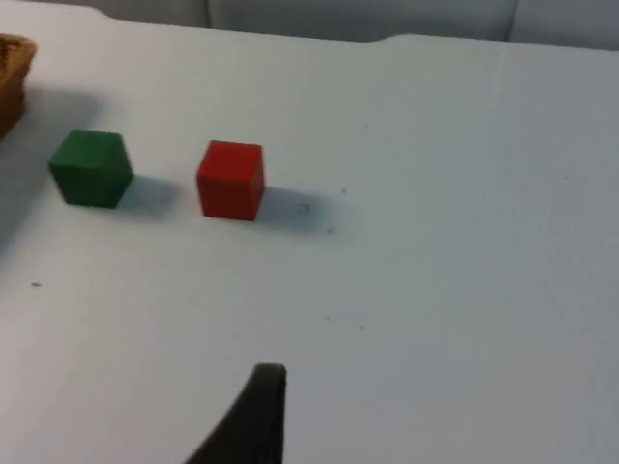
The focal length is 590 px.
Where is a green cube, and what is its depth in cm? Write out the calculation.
Position in the image: (92, 169)
Edges: (48, 164), (133, 172)
Size in pixels = sqrt((133 - 48)^2 + (172 - 164)^2) = 85 px
Actual size ≈ 7.8 cm
Depth = focal length * actual size / size in pixels = 590 * 7.8 / 85 = 54.1 cm
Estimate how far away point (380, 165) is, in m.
0.590
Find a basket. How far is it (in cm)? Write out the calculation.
Position in the image: (14, 72)
Edges: (18, 35), (18, 121)
Size in pixels = 121 - 35 = 86 px
Actual size ≈ 9.1 cm
Depth = focal length * actual size / size in pixels = 590 * 9.1 / 86 = 62.4 cm
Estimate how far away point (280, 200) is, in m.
0.560
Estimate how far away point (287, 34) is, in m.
0.827
